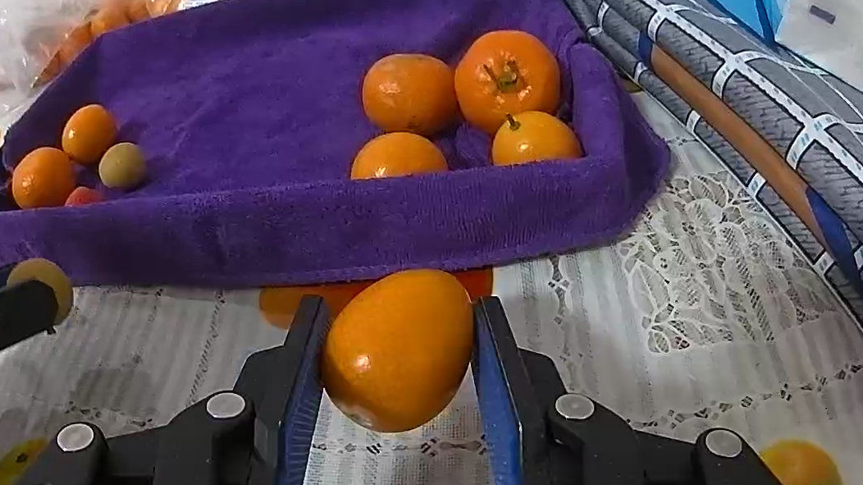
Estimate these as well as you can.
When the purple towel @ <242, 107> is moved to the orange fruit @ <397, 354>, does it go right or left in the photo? right
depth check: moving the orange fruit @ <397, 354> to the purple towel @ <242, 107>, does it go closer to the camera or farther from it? farther
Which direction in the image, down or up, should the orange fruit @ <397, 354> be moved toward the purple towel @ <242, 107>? up
